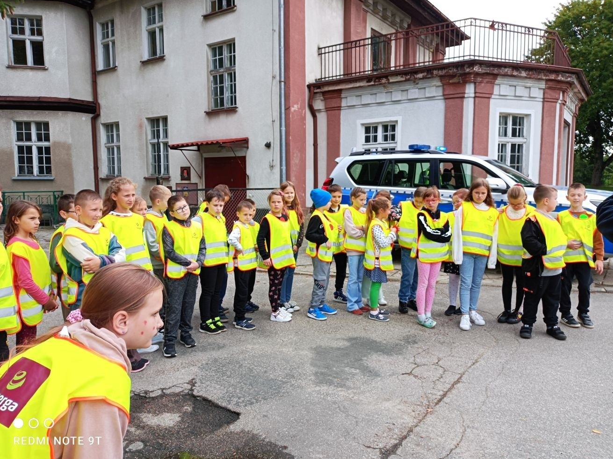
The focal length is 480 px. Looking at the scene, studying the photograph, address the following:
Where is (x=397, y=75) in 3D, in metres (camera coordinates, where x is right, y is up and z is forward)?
(2.43, 4.12, 12.75)

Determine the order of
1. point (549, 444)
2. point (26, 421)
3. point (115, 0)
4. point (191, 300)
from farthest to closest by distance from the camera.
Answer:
point (115, 0)
point (191, 300)
point (549, 444)
point (26, 421)

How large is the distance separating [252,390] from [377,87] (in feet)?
36.1

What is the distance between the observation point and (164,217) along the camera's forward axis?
5507mm

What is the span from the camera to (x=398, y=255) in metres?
10.5

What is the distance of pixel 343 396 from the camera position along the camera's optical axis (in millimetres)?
3823

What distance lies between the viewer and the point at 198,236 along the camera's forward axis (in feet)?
16.6

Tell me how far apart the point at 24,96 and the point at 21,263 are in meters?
16.6

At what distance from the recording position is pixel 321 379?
4152 mm

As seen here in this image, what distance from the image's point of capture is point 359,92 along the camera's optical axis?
13573 mm

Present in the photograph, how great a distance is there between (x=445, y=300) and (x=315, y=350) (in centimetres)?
294

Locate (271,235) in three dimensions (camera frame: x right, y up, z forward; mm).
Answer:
(-434, -76, 5968)

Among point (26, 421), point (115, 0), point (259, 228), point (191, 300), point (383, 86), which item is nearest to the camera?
point (26, 421)

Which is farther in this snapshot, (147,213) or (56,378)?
(147,213)

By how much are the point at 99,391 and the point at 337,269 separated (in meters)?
5.92

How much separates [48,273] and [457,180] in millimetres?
7258

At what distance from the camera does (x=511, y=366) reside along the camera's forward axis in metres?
4.47

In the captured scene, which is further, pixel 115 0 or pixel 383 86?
pixel 115 0

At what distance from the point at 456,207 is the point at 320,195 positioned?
2.07 m

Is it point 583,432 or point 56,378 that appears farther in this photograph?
point 583,432

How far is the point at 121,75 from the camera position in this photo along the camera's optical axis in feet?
57.3

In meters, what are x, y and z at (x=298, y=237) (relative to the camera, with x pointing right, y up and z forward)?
(-0.11, -0.12, 6.71)

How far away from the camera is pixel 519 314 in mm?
6085
